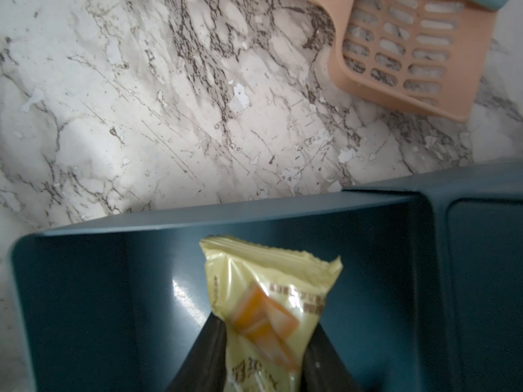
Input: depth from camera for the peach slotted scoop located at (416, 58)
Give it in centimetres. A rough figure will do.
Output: 16 centimetres
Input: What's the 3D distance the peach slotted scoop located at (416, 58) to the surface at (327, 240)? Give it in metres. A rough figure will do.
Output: 0.14 metres
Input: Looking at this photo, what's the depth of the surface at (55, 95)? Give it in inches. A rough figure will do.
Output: 5 inches
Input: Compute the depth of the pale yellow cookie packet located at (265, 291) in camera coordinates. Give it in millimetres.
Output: 73 millimetres
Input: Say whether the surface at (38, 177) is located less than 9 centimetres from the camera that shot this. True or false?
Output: false
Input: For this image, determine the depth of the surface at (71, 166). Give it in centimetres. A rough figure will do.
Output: 13 centimetres
